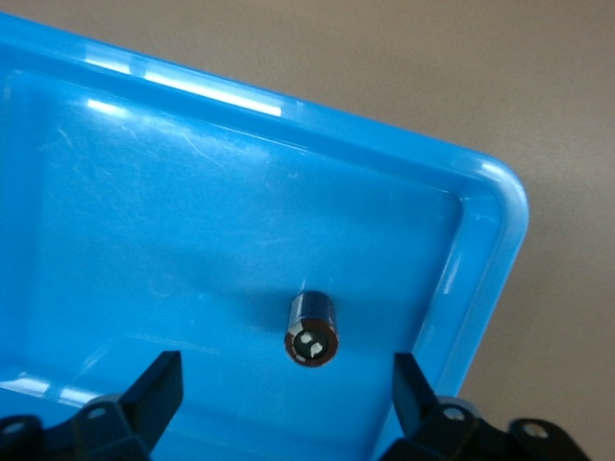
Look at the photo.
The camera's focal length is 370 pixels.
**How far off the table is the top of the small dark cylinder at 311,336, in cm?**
4 cm

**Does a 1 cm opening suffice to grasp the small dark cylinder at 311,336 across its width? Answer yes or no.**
no

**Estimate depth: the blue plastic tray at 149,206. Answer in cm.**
23 cm

